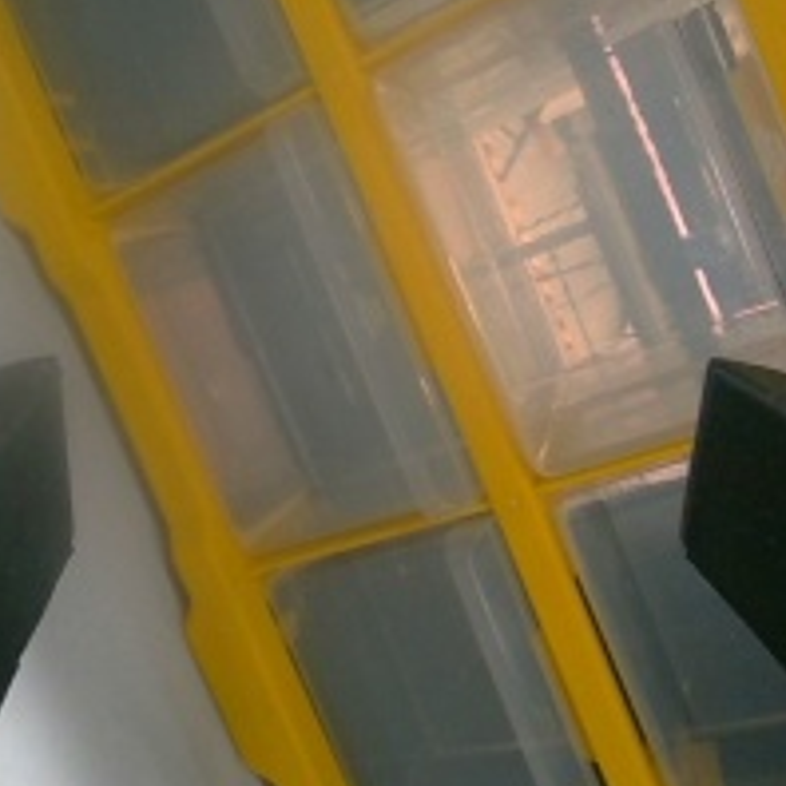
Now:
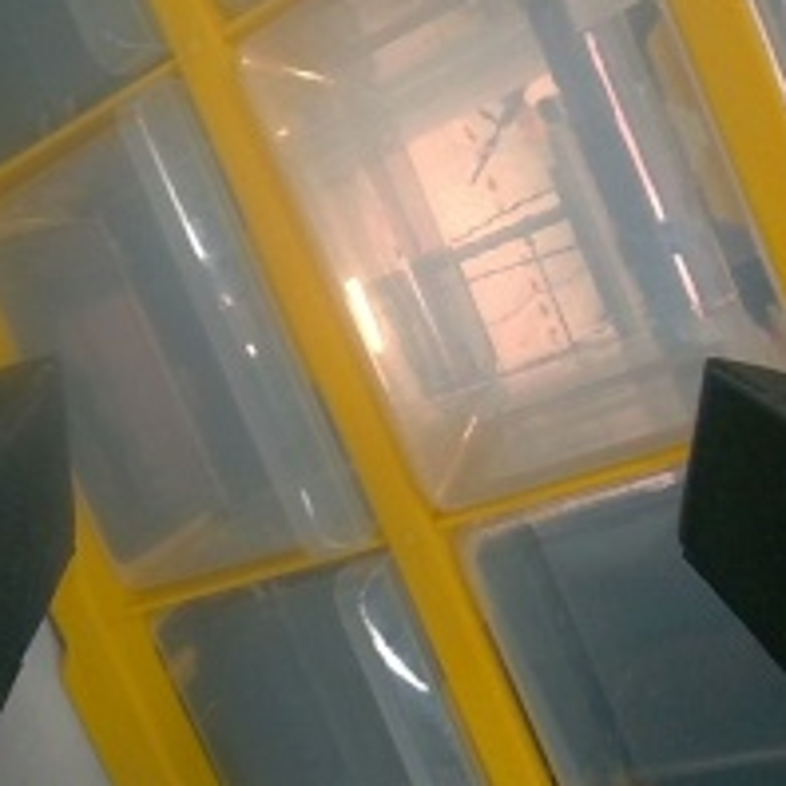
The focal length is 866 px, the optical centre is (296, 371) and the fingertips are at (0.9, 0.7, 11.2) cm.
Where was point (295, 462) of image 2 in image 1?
[414, 433]
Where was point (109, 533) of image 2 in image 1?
[231, 502]
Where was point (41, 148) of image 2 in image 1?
[189, 160]
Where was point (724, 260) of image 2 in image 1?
[761, 269]
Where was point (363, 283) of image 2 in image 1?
[466, 275]
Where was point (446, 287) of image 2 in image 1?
[521, 283]
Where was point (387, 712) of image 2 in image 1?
[491, 664]
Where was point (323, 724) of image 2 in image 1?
[428, 677]
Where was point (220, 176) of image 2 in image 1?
[352, 186]
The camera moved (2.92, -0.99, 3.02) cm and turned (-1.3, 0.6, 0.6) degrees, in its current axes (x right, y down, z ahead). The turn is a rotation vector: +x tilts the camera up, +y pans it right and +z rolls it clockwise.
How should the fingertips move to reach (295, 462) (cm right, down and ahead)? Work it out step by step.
In image 1: (414, 433)
Lens distortion: small
Without the rotation = (414, 433) rotated by (1.3, -0.6, -0.6) degrees = (405, 412)
Shift in x = 405 - 295 = 110 px
Pixels from centre = 405 - 296 = 109 px
Depth = (focal length × move right - pixels from centre × move ahead) / shift = (866 × 2.92 - 109 × 3.02) / 110 = (2528.72 - 329.18) / 110 = 2199.54 / 110 = 20.0 cm
Right of the camera = (x - centre x) × depth / focal length = (295 - 296) × 20.0 / 866 = 0.0 cm
Down from the camera = (y - centre y) × depth / focal length = (462 - 371) × 20.0 / 866 = 2.1 cm
Offset = (right, down, depth) - fingertips = (0.0, 2.1, 20.0) - (0.9, 0.7, 11.2) = (-0.9, 1.4, 8.8) cm
Would the fingertips close on that exact spot? no
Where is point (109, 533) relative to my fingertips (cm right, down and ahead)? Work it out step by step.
In image 1: (231, 502)
Lens distortion: small
Without the rotation = (231, 502) rotated by (1.3, -0.6, -0.6) degrees = (223, 483)
Shift in x = 223 - 109 = 114 px
Pixels from centre = 223 - 296 = -73 px
Depth = (focal length × move right - pixels from centre × move ahead) / shift = (866 × 2.92 - (-73) × 3.02) / 114 = (2528.72 - (-220.46)) / 114 = 2749.18 / 114 = 24.1 cm
Right of the camera = (x - centre x) × depth / focal length = (109 - 296) × 24.1 / 866 = -5.2 cm
Down from the camera = (y - centre y) × depth / focal length = (533 - 371) × 24.1 / 866 = 4.5 cm
Offset = (right, down, depth) - fingertips = (-5.2, 4.5, 24.1) - (0.9, 0.7, 11.2) = (-6.1, 3.8, 12.9) cm
Would the fingertips close on that exact spot? no
